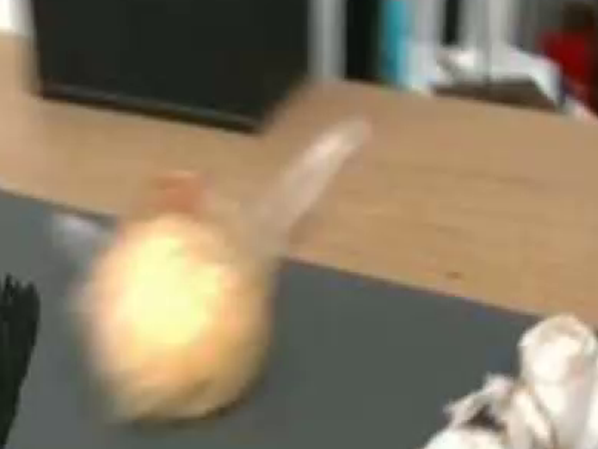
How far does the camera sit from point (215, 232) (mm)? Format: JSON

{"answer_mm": 328}

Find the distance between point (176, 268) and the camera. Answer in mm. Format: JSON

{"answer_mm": 314}

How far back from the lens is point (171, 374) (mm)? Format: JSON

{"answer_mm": 311}

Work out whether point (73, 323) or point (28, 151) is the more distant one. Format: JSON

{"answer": "point (28, 151)"}

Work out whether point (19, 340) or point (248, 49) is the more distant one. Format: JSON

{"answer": "point (248, 49)"}

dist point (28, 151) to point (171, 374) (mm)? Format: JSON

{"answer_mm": 293}

